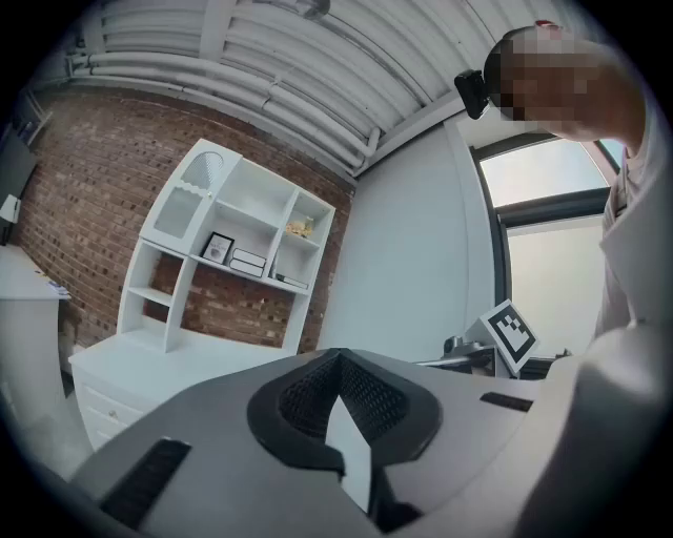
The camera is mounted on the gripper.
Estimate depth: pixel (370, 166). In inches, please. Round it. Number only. 62
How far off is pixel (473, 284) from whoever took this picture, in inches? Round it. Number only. 21
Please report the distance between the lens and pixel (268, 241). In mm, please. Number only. 1059
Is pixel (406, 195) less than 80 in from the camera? yes
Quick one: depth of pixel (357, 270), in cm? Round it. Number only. 120
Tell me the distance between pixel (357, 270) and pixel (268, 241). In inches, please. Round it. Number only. 27
